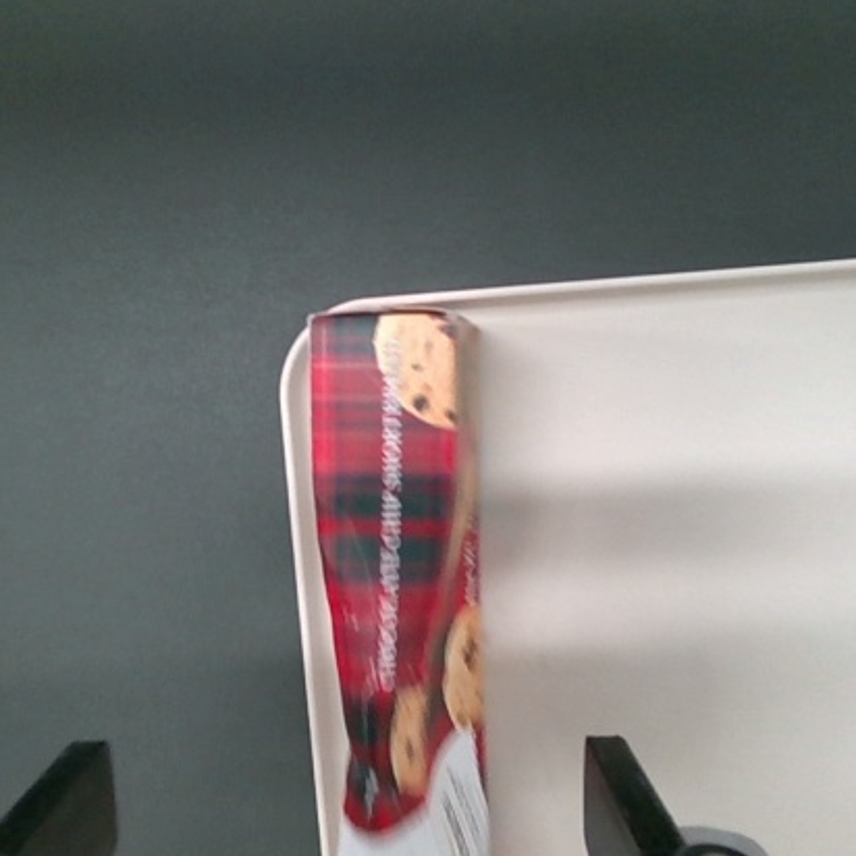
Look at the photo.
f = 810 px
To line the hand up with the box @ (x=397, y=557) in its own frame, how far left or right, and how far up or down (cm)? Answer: You'd move 1.1 cm to the right and 2.4 cm up.
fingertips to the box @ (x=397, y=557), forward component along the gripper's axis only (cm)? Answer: 5.7 cm from the fingertips.
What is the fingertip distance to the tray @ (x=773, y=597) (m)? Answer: Approximately 0.196 m.
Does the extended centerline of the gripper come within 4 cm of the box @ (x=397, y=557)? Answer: yes
